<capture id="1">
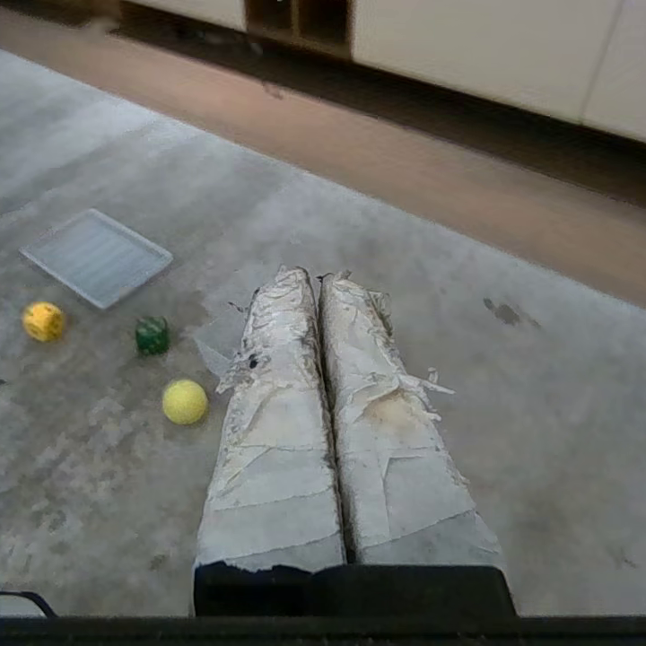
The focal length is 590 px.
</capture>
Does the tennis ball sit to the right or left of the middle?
left

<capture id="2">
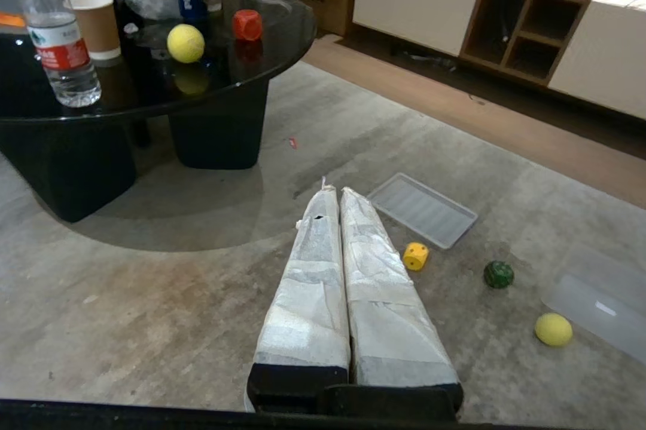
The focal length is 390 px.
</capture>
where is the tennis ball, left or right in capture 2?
left

